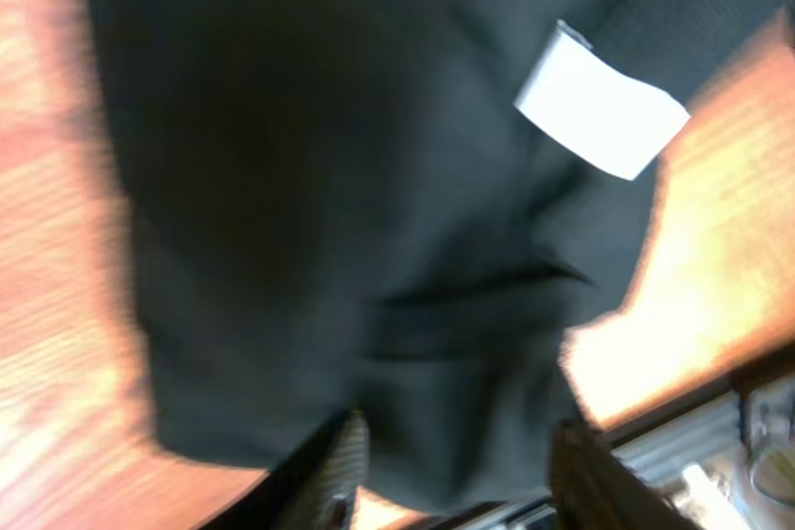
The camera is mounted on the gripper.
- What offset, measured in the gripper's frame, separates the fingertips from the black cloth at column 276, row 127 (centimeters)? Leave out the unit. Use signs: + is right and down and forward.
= [-6.3, -4.3, 9.8]
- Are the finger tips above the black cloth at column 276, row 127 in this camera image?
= no
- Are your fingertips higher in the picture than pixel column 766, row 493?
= yes
